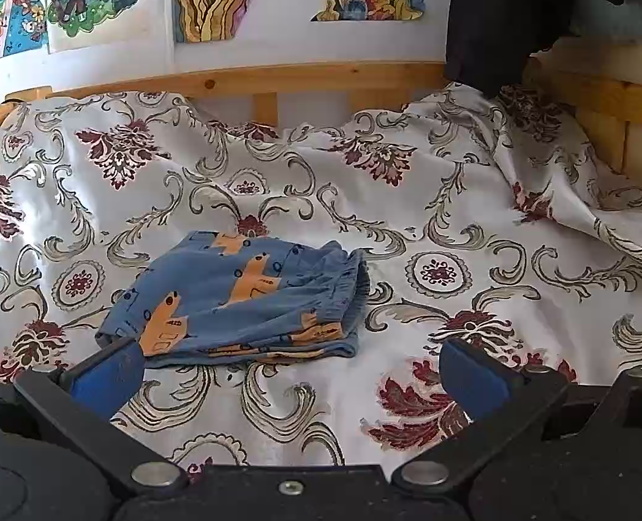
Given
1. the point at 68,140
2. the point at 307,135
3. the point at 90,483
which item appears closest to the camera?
the point at 90,483

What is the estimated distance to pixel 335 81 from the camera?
855mm

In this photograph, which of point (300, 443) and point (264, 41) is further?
point (264, 41)

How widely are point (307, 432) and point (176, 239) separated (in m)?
0.368

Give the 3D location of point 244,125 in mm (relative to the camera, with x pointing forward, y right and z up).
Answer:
(821, -141, 251)

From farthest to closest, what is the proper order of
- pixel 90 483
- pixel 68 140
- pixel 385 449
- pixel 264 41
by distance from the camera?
1. pixel 264 41
2. pixel 68 140
3. pixel 385 449
4. pixel 90 483

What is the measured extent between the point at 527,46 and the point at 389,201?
0.313 meters

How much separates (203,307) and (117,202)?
280 mm

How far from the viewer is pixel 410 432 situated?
281 millimetres

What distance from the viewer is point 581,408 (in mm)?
78

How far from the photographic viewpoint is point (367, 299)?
1.344 ft

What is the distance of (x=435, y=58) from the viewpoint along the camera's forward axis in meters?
0.892

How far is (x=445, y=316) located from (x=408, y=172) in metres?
0.269

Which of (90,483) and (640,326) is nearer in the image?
(90,483)

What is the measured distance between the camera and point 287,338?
35.4cm

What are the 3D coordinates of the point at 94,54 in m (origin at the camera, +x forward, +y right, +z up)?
(0.860, -0.508, 0.458)

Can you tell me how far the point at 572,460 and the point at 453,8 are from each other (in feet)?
2.783

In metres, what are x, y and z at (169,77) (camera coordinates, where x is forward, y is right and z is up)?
(0.836, -0.305, 0.369)

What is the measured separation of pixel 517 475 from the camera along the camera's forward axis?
55 millimetres

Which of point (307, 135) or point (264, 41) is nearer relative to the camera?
point (307, 135)

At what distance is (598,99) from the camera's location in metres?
0.594

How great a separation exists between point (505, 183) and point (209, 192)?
384 millimetres

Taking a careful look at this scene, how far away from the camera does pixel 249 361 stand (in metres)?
0.355
